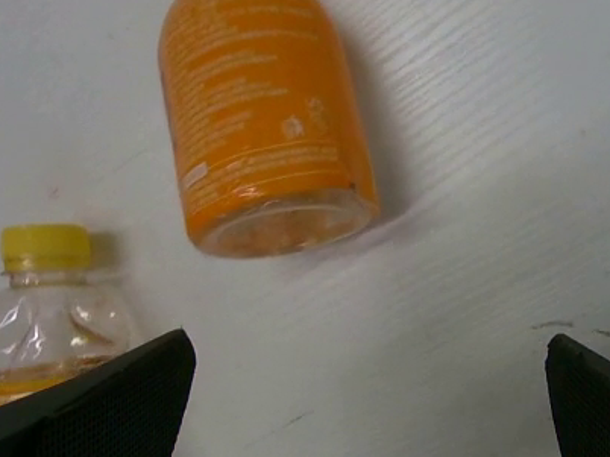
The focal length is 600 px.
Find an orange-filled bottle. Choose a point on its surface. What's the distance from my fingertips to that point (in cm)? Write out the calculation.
Where the fingertips would meet: pixel (368, 345), depth: about 14.9 cm
Orange-filled bottle: pixel (257, 88), depth: about 17.2 cm
Forward = object depth - fingertip depth = 17.2 - 14.9 = 2.3 cm
Right of the fingertips: about -3.3 cm
Down from the fingertips: about -7.2 cm
Total distance = sqrt(forward^2 + right^2 + down^2) = sqrt(2.3^2 + (-3.3)^2 + (-7.2)^2) = 8.2 cm
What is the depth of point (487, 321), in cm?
23.3
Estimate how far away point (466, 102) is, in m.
0.224
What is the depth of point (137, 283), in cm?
26.1
